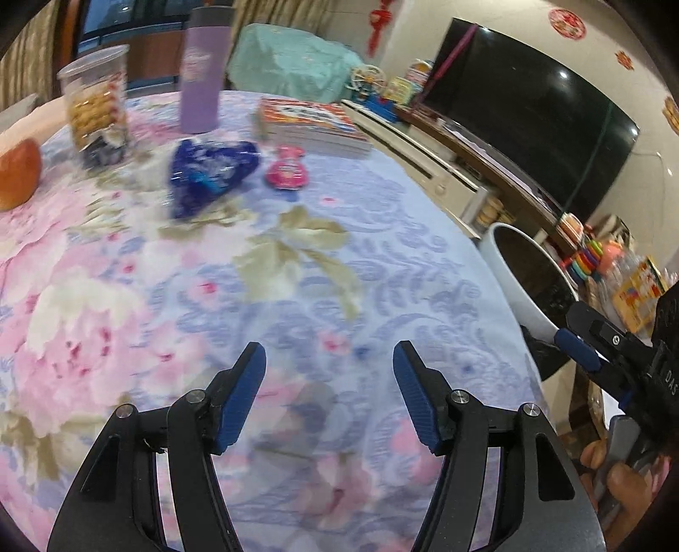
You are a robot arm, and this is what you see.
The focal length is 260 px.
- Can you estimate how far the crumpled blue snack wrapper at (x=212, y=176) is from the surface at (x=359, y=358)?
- about 16.7cm
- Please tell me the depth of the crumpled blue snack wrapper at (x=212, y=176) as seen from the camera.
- about 17.5cm
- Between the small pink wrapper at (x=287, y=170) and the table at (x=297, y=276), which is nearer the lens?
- the table
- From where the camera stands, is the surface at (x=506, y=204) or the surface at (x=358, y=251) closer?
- the surface at (x=358, y=251)
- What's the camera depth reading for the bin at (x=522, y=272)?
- about 34.8cm
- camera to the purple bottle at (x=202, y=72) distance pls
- about 23.1cm
